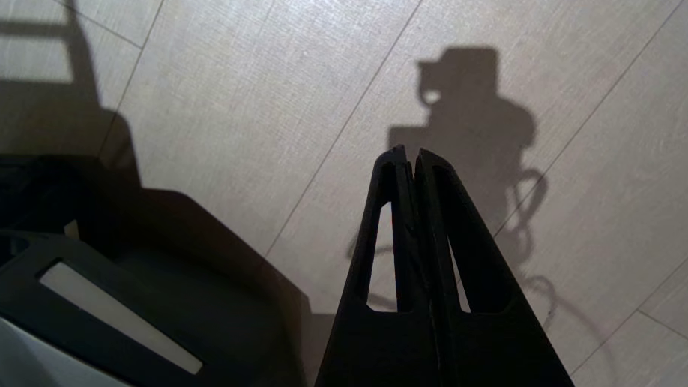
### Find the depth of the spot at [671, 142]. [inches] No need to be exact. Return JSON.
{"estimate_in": 18}

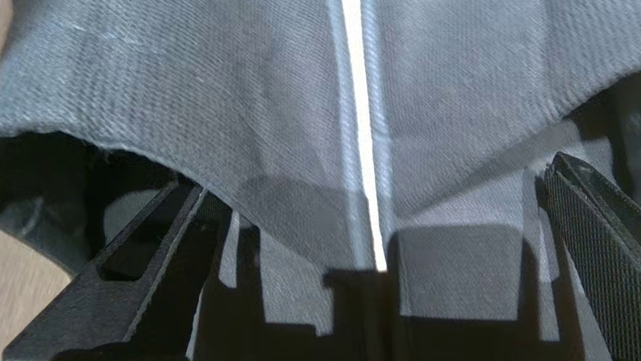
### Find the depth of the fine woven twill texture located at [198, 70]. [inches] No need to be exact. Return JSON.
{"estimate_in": 4}

